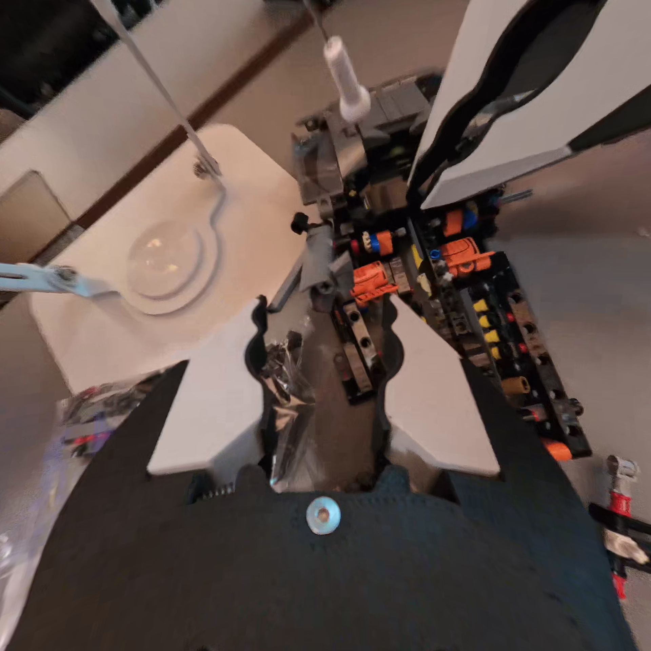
Is the spot at <35, 316> farther from the camera than the lego model @ <454, 281>, or is it the other way around? Answer in a sentence.

The spot at <35, 316> is farther.

Need depth of the spot at <90, 344> from the camera. No need to be exact. Tell me briefly.

Roughly 207 millimeters from the viewpoint.

What's the depth of the spot at <175, 355> in this frame? No need to be exact. Tell me briefly.

Estimated at 193 millimeters.

Estimate how far from the lens the spot at <145, 295> is. No need to be exact. Tell me briefly.

Close to 200 millimeters.

Depth reading at the spot at <11, 117>? No need to be exact. Tell me briefly.

1407 millimeters.

In this photo, does the spot at <341, 212> lie less than 80 millimeters from the point the shot was taken from? True or false?

false

How far is the spot at <341, 212> to the lego model @ <454, 281>? No need to be exact. Answer in a sentence.

It comes to 72 millimeters.

